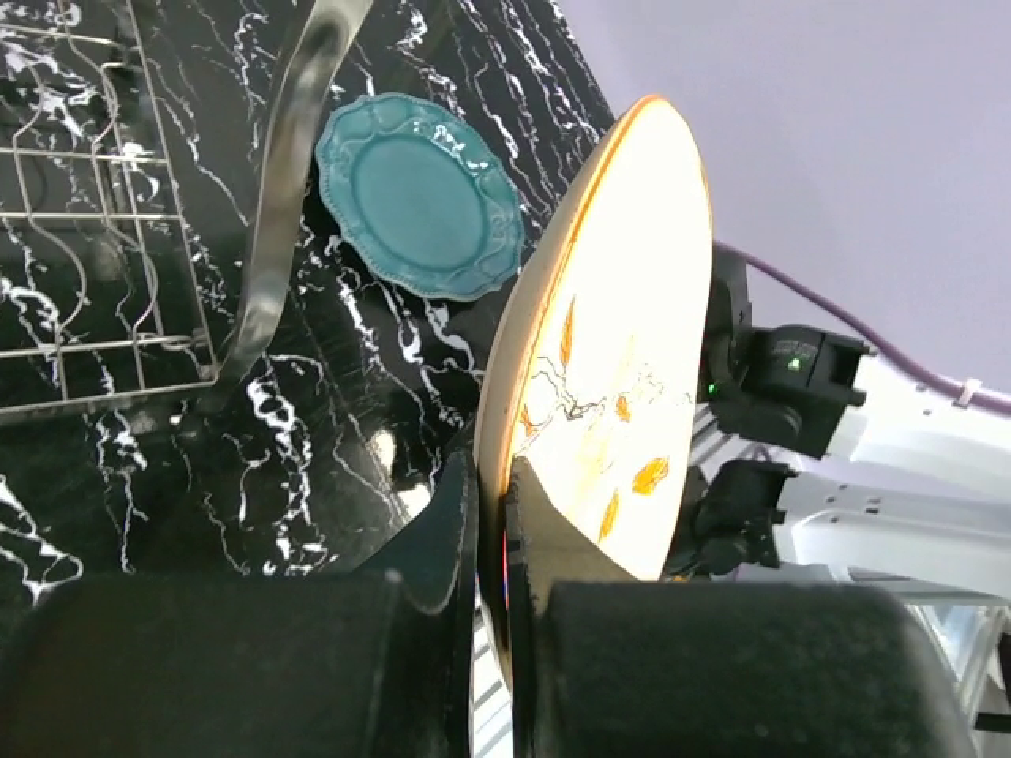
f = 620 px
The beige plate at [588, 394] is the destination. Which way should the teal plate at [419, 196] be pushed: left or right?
right
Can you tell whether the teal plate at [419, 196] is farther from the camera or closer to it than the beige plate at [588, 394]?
farther
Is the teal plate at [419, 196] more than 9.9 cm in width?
yes
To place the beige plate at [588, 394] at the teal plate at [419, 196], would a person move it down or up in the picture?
up
